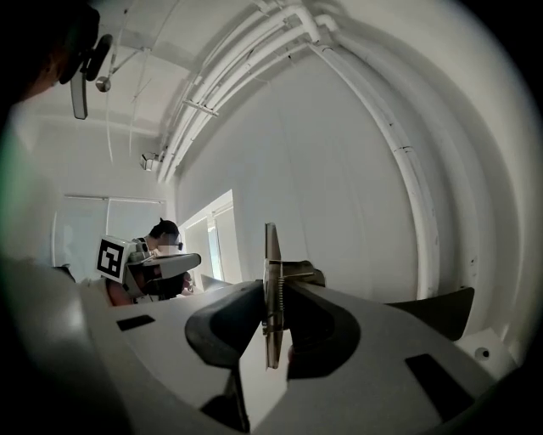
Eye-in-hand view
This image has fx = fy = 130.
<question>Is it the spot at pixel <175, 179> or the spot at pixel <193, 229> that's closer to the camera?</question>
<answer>spot at pixel <193, 229></answer>
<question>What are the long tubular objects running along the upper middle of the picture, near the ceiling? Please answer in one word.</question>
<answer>Pipes</answer>
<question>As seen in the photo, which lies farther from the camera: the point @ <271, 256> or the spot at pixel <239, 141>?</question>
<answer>spot at pixel <239, 141></answer>
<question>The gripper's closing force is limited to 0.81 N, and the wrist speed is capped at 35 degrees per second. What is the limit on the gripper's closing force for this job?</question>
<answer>0.81 N</answer>
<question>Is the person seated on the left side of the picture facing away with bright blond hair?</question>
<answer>The hair of the person on the left is dark, not blond.</answer>
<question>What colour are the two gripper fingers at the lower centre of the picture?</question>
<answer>The two gripper fingers are black.</answer>
